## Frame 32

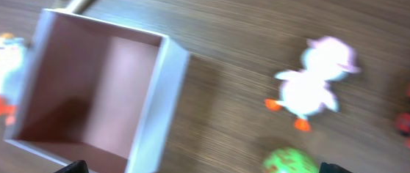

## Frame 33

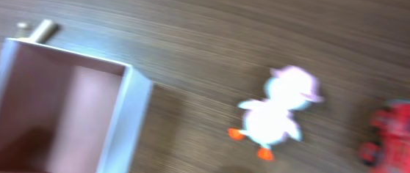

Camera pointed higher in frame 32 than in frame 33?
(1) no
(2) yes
1
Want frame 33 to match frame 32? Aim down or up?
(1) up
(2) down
2
